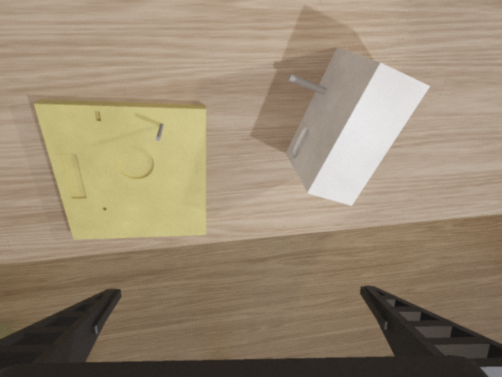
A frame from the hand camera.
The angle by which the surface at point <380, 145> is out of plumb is 90 degrees.
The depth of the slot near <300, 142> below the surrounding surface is 0.005 m.
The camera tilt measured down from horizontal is 57 degrees.
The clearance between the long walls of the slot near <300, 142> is 0.023 m.
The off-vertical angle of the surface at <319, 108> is 0 degrees.
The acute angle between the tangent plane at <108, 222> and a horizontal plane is 0 degrees.
